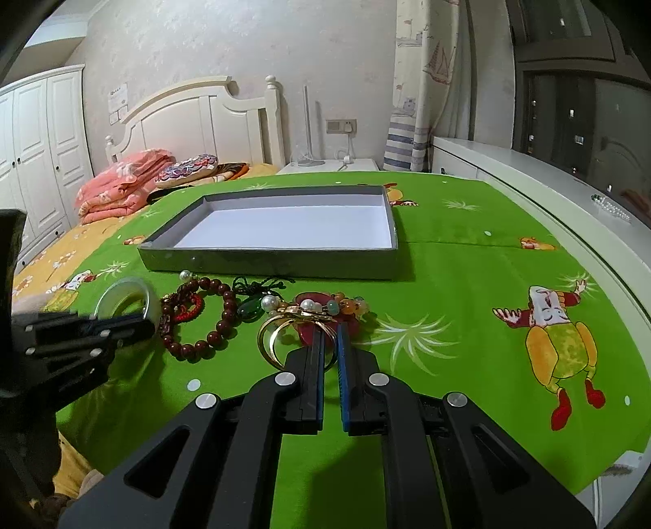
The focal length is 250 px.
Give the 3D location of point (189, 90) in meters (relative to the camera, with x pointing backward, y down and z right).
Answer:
(-1.103, -1.124, -0.868)

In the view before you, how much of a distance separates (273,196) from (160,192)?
3.591 feet

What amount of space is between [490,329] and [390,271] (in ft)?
0.32

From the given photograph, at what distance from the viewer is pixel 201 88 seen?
3.618ft

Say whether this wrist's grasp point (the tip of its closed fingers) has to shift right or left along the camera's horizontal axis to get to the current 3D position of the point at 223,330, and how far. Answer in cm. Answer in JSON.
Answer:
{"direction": "left", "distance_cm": 7.8}

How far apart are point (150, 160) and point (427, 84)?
1.55m

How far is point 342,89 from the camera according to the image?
1.14 meters

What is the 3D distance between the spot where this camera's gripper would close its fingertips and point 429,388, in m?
0.07

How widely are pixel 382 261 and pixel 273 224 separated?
0.17 m

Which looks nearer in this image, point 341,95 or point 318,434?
point 318,434

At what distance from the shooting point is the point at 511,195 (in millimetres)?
381

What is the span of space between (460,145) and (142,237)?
81.4 centimetres

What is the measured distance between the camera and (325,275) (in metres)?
0.22

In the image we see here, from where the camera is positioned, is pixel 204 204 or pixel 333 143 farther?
pixel 333 143

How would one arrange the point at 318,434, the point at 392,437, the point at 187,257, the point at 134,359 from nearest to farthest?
the point at 392,437 → the point at 318,434 → the point at 134,359 → the point at 187,257

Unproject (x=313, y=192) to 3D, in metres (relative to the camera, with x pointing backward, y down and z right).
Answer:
(-0.349, -0.109, -0.020)

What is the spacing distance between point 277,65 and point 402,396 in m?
1.60

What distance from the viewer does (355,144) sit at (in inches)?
52.33

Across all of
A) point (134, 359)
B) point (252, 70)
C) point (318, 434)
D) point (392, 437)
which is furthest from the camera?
point (252, 70)

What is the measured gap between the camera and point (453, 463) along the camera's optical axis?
42mm

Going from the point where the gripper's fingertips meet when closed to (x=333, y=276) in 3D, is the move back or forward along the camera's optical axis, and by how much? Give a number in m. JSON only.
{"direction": "forward", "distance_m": 0.090}

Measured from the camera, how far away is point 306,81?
1.12 m

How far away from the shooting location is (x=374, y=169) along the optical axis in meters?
1.14

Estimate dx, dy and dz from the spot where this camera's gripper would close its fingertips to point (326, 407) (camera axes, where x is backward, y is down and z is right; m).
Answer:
(0.000, 0.043, -0.002)

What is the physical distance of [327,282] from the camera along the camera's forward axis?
21.9 cm

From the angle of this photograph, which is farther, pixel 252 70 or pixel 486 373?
pixel 252 70

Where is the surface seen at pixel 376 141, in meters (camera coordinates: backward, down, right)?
(-1.306, -0.740, 0.285)
